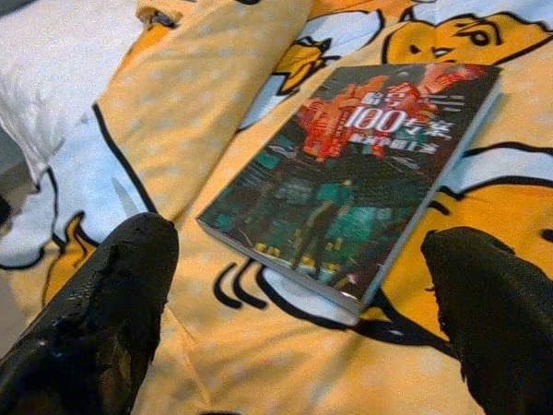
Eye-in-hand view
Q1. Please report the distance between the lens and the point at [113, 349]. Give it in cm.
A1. about 6.4 cm

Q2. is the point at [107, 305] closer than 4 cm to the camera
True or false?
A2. false

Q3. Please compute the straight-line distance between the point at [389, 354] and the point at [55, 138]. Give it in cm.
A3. about 54.7 cm

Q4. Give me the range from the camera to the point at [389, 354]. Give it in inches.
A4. about 7.4 in

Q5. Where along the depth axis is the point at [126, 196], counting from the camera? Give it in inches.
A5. about 12.1 in

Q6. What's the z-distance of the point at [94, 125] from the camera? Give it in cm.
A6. about 34.0 cm

